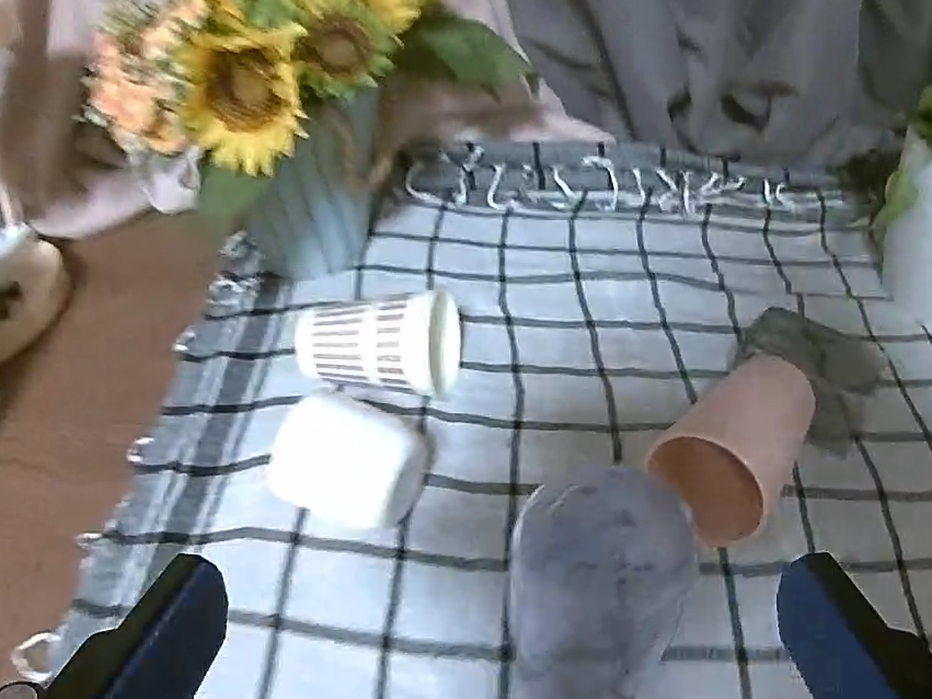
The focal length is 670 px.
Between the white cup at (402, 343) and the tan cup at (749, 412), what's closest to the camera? The tan cup.
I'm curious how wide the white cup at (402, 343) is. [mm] 53 mm.
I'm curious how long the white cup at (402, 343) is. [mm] 113 mm.
